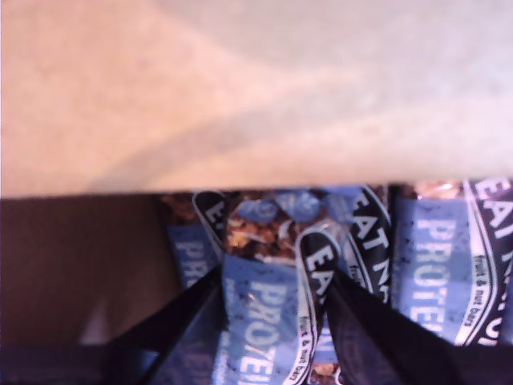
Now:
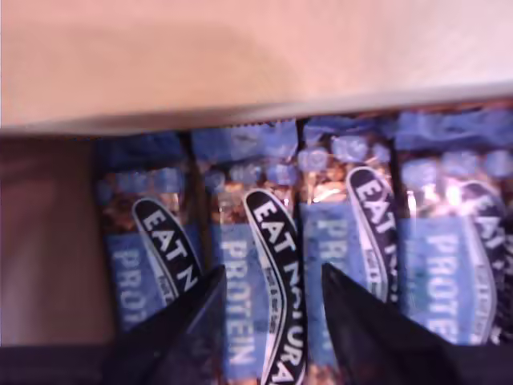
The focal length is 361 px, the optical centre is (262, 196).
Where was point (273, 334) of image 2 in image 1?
hidden
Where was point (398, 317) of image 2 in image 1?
on the gripper
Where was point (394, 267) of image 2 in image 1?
[510, 277]
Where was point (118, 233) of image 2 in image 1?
[178, 224]
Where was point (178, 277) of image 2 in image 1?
hidden
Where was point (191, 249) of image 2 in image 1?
hidden
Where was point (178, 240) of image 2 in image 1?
hidden
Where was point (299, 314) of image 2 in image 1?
hidden
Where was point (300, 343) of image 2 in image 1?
hidden
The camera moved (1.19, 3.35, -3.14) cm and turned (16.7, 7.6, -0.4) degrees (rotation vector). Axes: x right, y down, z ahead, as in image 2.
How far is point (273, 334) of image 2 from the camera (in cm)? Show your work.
In image 1: hidden, so can't triangulate
Depth by eye ~ 15.7 cm
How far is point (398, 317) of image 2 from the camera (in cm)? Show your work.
In image 1: it moves with the camera, so can't triangulate
Depth by eye ~ 9.1 cm
